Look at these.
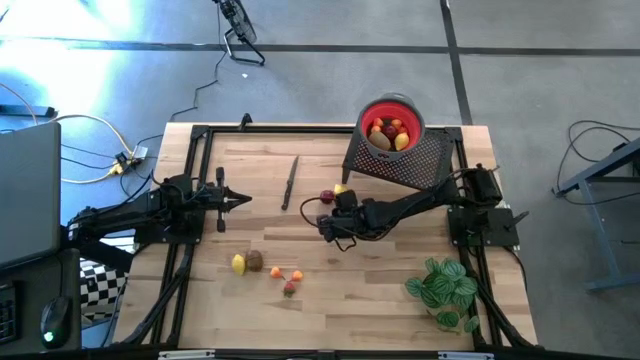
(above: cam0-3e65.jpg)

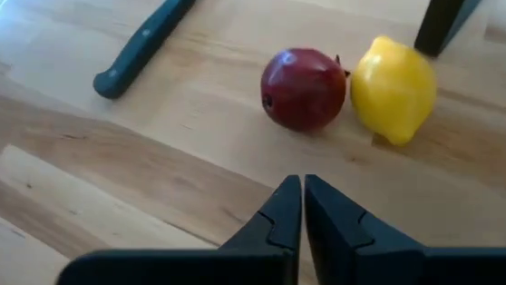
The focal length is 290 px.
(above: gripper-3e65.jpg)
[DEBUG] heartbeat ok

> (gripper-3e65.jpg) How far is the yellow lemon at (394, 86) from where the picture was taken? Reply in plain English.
The yellow lemon at (394, 86) sits 0.147m from the camera.
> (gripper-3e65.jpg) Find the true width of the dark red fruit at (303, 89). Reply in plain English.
The width across the dark red fruit at (303, 89) works out to 0.047m.
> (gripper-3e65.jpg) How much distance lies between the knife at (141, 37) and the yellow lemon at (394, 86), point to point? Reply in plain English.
Measured in 3D, the distance from the knife at (141, 37) to the yellow lemon at (394, 86) is 0.183m.
